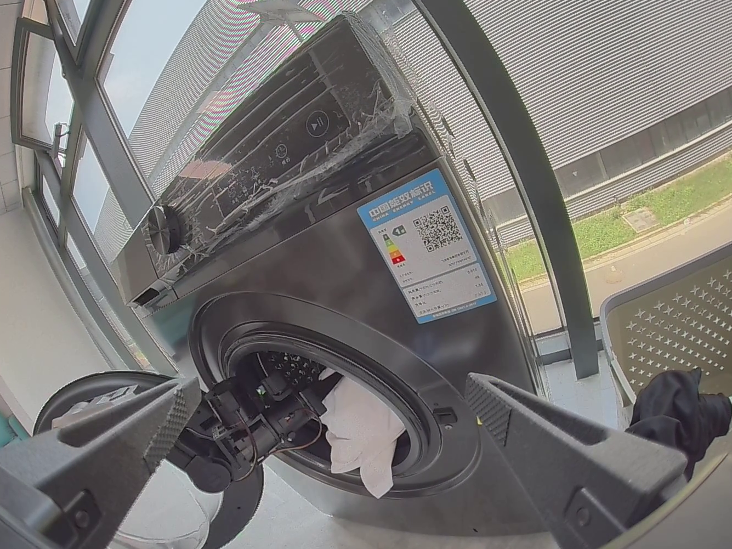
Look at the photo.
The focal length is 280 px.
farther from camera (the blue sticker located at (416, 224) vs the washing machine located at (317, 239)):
The washing machine.
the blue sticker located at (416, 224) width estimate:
7 centimeters.
